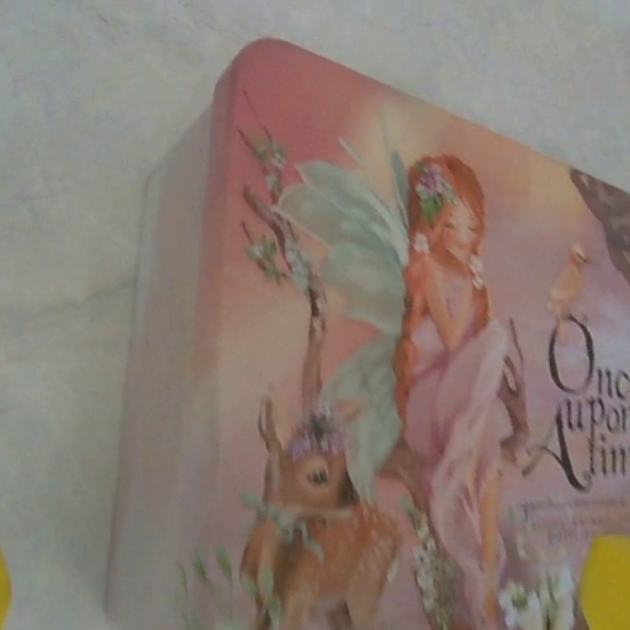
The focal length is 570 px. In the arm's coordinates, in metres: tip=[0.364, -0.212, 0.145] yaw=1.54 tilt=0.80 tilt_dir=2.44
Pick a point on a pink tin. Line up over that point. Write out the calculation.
Pink tin: at (213, 438)
Where the gripper would land: (194, 533)
Gap right in the picture ≈ 0.002 m
Gap up in the picture ≈ 0.021 m
Picture right, in the arm's axes = (cos(yaw), sin(yaw)) = (cos(1.54), sin(1.54)) = (0.031, 1.000)
Picture up, in the arm's axes = (-sin(yaw), cos(yaw)) = (-1.000, 0.031)
Move = gap right × picture right + gap up × picture up = 0.002 × (0.031, 1.000) + 0.021 × (-1.000, 0.031) = (-0.021, 0.003) m
Goal = tip + move = (0.364, -0.212) + (-0.021, 0.003) = (0.343, -0.209) m
Distance to move = √((-0.021)² + 0.003²) = 0.021 m
Lined up to begin with (within 0.02 m)? 0.021 ≥ 0.02, so no
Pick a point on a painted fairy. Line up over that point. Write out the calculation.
Painted fairy: at (451, 314)
Where the gripper would land: (194, 533)
Gap right in the picture ≈ 0.077 m
Gap up in the picture ≈ 0.056 m
Picture right, in the arm's axes = (cos(yaw), sin(yaw)) = (cos(1.54), sin(1.54)) = (0.031, 1.000)
Picture up, in the arm's axes = (-sin(yaw), cos(yaw)) = (-1.000, 0.031)
Move = gap right × picture right + gap up × picture up = 0.077 × (0.031, 1.000) + 0.056 × (-1.000, 0.031) = (-0.054, 0.079) m
Goal = tip + move = (0.364, -0.212) + (-0.054, 0.079) = (0.310, -0.133) m
Distance to move = √((-0.054)² + 0.079²) = 0.096 m
Lined up to begin with (within 0.02 m)? 0.096 ≥ 0.02, so no
